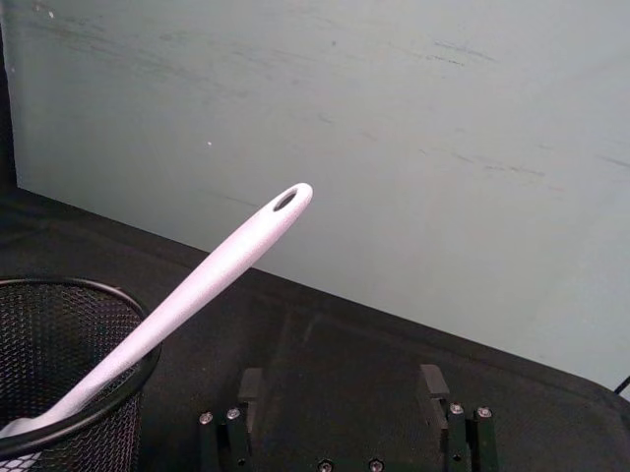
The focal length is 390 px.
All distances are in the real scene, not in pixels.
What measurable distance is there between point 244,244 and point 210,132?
2.003ft

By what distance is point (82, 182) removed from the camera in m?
0.794

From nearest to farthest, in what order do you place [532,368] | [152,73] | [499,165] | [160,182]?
[532,368], [499,165], [152,73], [160,182]

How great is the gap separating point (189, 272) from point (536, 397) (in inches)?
13.25

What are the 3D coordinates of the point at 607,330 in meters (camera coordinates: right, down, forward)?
(0.519, 0.168, 0.680)

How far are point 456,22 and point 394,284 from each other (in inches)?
17.42

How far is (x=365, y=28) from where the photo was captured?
0.588 metres

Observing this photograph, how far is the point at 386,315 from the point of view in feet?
1.291

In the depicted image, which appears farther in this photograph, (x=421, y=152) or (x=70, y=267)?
(x=421, y=152)

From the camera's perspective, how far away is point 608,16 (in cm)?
52.6

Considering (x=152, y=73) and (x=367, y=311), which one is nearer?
(x=367, y=311)

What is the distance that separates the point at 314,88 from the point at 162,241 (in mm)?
375

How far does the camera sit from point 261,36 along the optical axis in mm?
623

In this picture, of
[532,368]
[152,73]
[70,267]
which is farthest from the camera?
[152,73]

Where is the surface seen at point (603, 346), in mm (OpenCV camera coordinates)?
(522, 199, 692)

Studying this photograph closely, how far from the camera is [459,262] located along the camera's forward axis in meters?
0.689

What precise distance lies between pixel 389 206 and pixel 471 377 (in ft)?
1.247

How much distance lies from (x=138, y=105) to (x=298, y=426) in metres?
0.658

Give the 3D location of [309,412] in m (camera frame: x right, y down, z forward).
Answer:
(-0.004, 0.126, 0.276)

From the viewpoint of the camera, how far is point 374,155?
2.146ft

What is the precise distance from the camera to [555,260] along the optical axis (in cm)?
65.5

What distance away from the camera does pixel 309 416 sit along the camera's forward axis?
0.274m

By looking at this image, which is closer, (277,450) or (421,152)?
(277,450)
